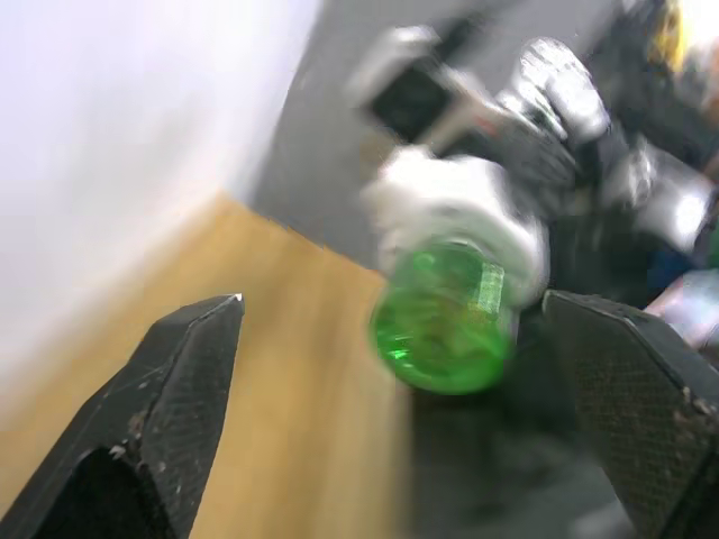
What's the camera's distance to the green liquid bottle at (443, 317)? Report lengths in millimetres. 138
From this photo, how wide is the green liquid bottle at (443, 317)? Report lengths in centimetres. 4
